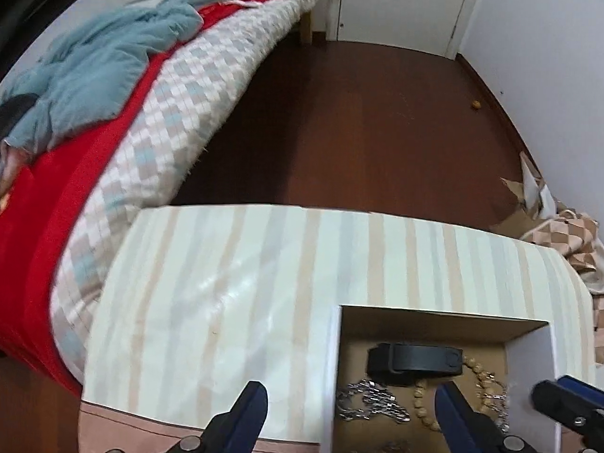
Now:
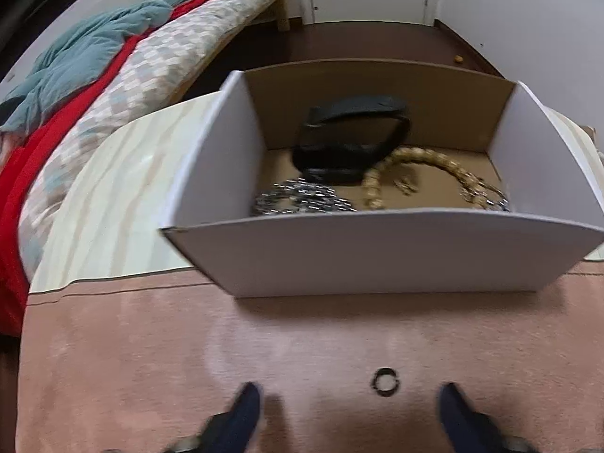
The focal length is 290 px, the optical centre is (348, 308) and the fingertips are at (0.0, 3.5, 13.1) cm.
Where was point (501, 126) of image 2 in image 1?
[520, 340]
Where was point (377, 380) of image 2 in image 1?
out of view
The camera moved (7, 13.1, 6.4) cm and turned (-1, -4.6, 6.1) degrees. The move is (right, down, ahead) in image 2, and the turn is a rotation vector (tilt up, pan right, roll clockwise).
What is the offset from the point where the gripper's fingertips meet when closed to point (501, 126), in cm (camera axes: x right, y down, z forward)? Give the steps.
Match in image 1: (520, 340)
Lens distortion: too large to triangulate
Depth ≈ 14.8 cm
Right of the camera ≈ 10.4 cm
Down from the camera ≈ -12.4 cm
From the fingertips = (right, down, depth) - fingertips = (10.4, -12.4, 14.8) - (0.0, 3.5, 13.1) = (10.4, -15.9, 1.7) cm
Between the fingers? no
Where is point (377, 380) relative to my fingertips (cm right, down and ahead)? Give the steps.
Match in image 1: out of view, so can't triangulate
Depth ≈ 13.1 cm
Right of the camera = (x - centre x) · depth / focal length = (377 - 348) · 13.1 / 290 = 1.3 cm
Down from the camera = (y - centre y) · depth / focal length = (380 - 308) · 13.1 / 290 = 3.3 cm
From the fingertips = (right, down, depth) - fingertips = (1.3, 3.3, 13.1) - (0.0, 3.5, 13.1) = (1.3, -0.2, 0.0) cm
Between the fingers? yes
